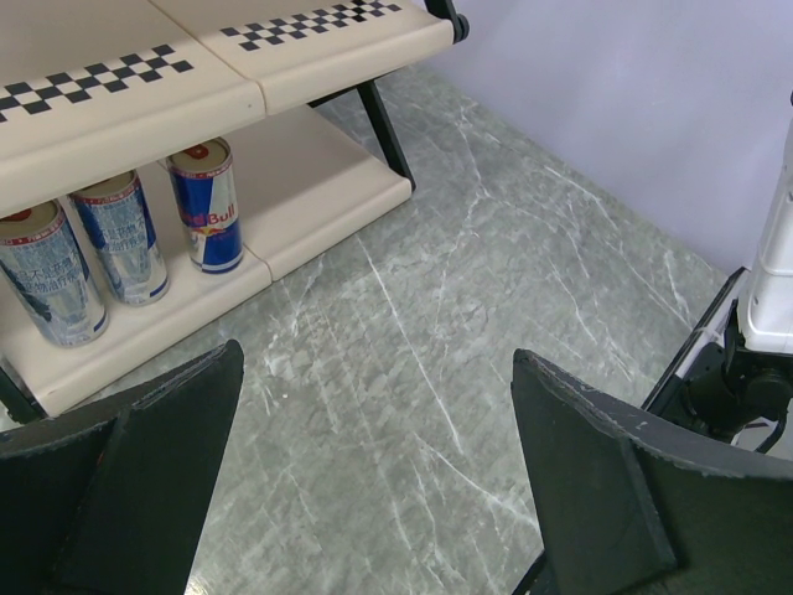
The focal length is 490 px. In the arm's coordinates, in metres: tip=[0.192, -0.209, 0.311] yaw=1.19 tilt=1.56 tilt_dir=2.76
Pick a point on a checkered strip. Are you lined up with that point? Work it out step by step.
Checkered strip: pixel (40, 96)
Where the gripper would land if it went straight down: (309, 558)
Gap right in the image ≈ -0.208 m
Gap up in the image ≈ 0.205 m
Image right, in the arm's axes = (cos(yaw), sin(yaw)) = (cos(1.19), sin(1.19)) = (0.372, 0.928)
Image up, in the arm's axes = (-sin(yaw), cos(yaw)) = (-0.928, 0.372)
Move = gap right × image right + gap up × image up = -0.208 × (0.372, 0.928) + 0.205 × (-0.928, 0.372) = (-0.268, -0.117) m
Target = tip + move = (0.192, -0.209) + (-0.268, -0.117) = (-0.076, -0.326) m
Length of the move = √((-0.268)² + (-0.117)²) = 0.292 m
Lined up (within 0.02 m)? 0.292 ≥ 0.02, so no
